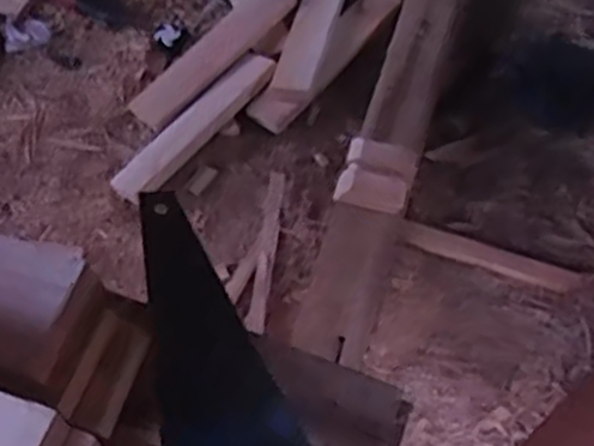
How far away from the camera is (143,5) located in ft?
5.83

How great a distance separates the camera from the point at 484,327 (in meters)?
1.43

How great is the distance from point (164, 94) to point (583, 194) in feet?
2.69

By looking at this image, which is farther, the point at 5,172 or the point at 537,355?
the point at 5,172

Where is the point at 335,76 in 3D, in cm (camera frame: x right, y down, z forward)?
(7.4, -28.1, 160.7)

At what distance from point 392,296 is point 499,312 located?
0.18 metres

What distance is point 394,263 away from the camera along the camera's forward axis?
4.807 ft

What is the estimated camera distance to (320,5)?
1670mm

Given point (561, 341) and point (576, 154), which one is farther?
point (576, 154)

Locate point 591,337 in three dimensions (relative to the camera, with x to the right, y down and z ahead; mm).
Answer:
(483, 189, 1408)

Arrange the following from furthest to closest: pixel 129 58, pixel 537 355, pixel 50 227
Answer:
pixel 129 58 > pixel 50 227 > pixel 537 355

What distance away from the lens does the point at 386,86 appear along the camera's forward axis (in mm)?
1591

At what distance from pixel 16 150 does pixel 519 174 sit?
95.7 centimetres

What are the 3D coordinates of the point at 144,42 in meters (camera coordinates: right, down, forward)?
(-0.319, -0.377, 1.727)

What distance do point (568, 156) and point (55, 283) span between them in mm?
1236

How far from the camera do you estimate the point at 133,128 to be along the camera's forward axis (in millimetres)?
1642

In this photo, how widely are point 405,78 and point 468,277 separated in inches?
15.29

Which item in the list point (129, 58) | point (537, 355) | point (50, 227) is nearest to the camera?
point (537, 355)

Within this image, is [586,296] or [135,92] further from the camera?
[135,92]

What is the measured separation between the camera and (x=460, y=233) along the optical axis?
58.32 inches

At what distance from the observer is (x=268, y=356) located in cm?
64.9

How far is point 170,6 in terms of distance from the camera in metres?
1.78

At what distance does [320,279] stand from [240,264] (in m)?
0.19
